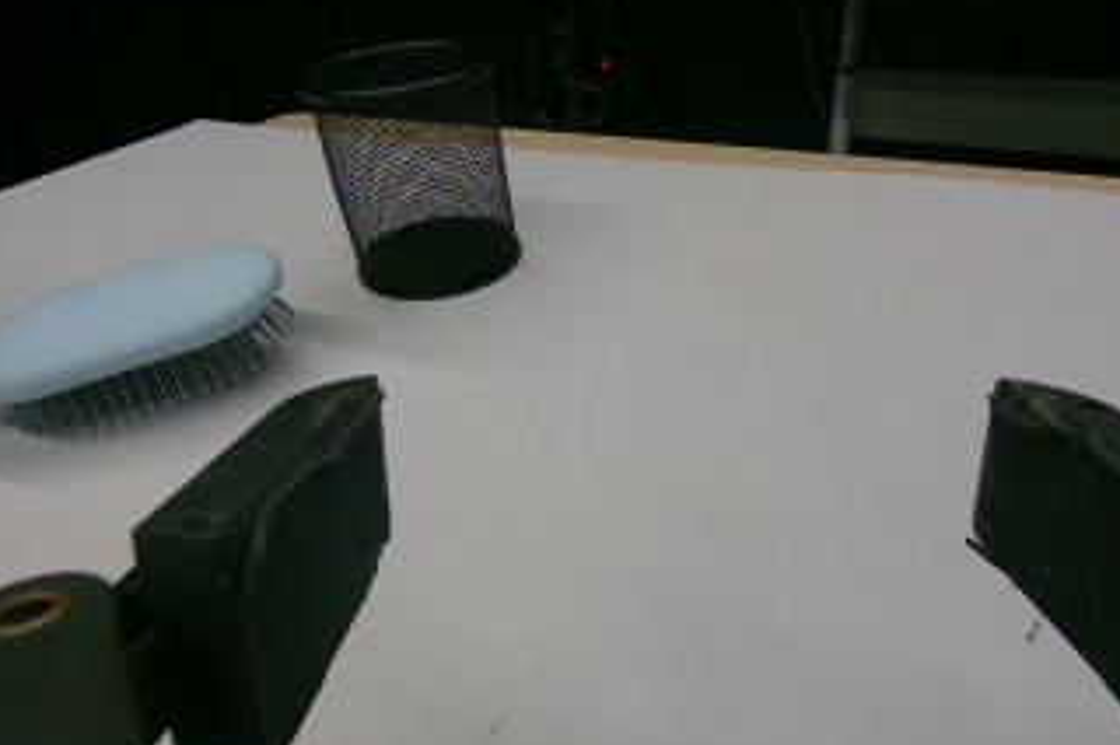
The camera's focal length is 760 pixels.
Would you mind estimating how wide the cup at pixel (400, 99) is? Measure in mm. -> Around 74 millimetres across.
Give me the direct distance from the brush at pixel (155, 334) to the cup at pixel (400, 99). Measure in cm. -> 12.9 centimetres
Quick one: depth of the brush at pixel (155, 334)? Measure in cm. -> Looks like 27.2 centimetres.
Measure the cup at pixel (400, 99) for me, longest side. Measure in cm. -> Estimated 12.0 centimetres.
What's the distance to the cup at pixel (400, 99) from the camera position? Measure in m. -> Close to 0.307 metres.
